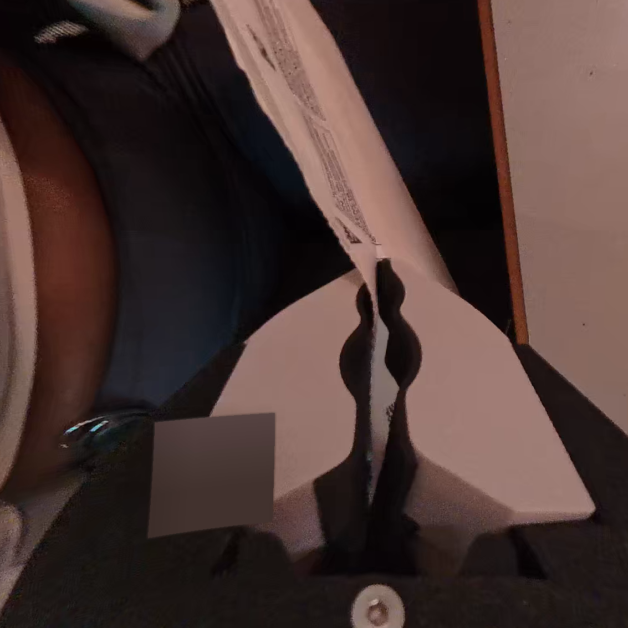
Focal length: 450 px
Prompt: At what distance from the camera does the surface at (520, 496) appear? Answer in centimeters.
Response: 6.2

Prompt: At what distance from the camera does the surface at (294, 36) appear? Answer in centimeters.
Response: 12.1

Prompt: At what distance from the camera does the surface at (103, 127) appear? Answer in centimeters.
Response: 27.4

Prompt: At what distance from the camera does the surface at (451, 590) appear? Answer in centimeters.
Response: 5.0

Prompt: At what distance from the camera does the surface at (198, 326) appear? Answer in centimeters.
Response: 30.5

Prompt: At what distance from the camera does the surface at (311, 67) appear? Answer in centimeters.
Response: 12.3

